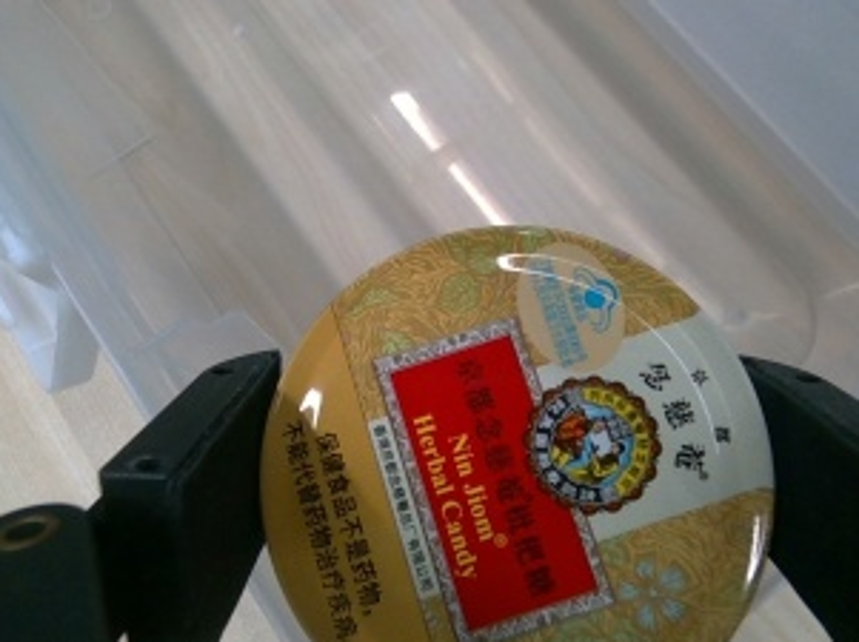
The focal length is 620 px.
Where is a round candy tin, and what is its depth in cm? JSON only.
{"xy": [520, 477], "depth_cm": 7.8}
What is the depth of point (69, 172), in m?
0.236
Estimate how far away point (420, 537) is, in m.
0.077
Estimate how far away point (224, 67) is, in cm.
24.7
